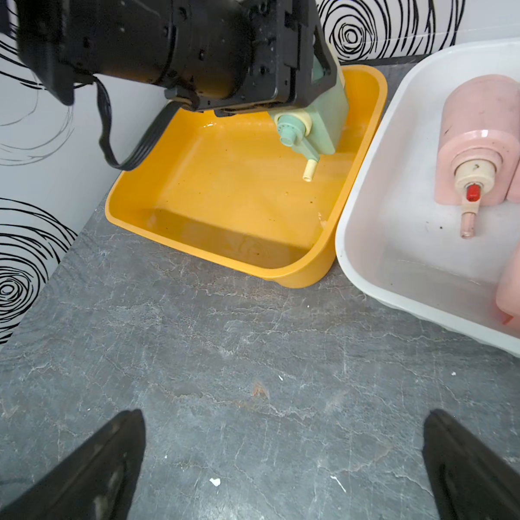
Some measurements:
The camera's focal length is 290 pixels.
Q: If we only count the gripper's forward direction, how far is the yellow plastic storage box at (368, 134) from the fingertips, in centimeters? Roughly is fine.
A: About 23 centimeters.
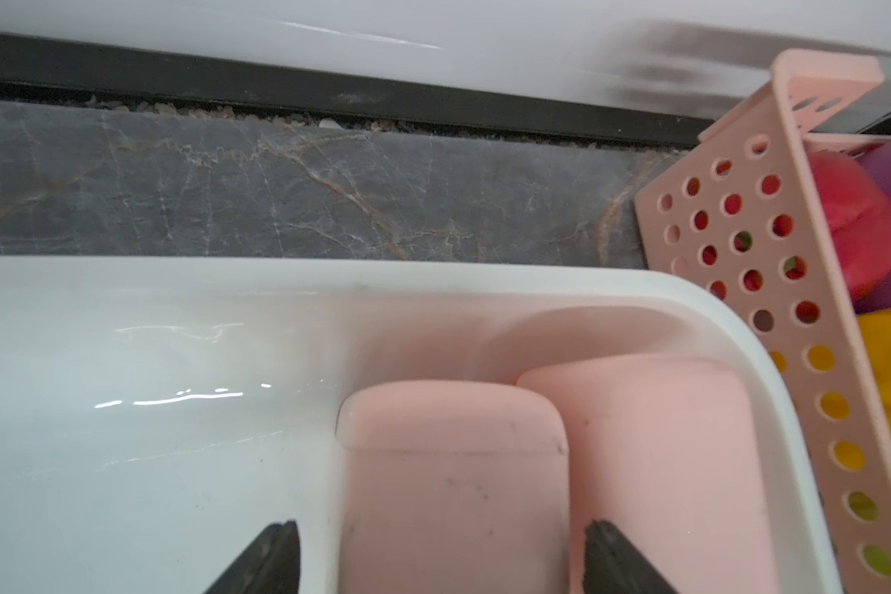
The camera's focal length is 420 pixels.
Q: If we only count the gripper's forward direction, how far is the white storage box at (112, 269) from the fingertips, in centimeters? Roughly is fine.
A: About 2 centimeters.
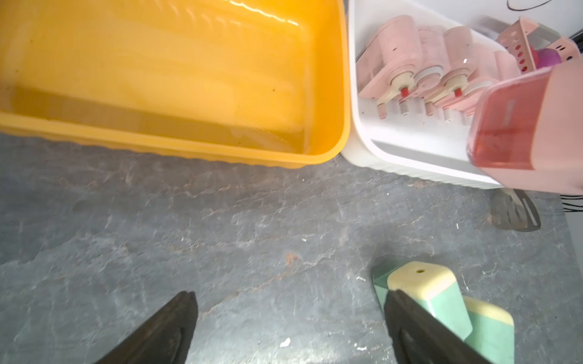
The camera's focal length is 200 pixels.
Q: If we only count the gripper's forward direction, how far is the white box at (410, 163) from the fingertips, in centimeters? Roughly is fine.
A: About 16 centimeters.
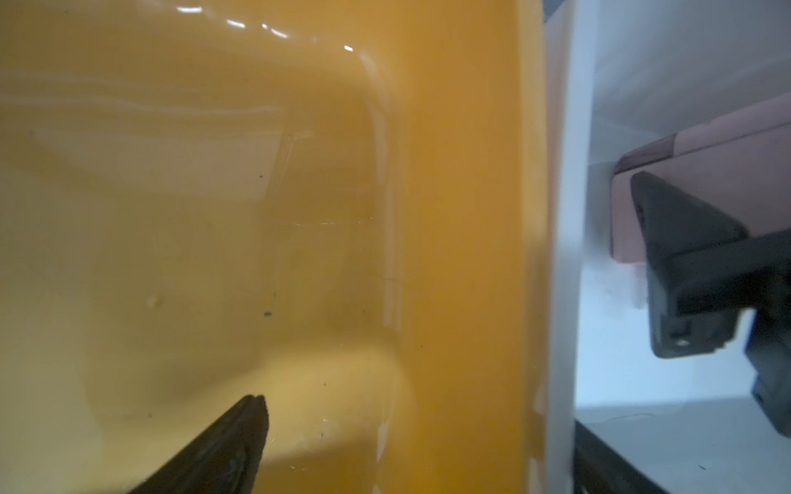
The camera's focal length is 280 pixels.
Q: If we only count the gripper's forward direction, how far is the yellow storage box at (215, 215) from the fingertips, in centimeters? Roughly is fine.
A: About 4 centimeters.
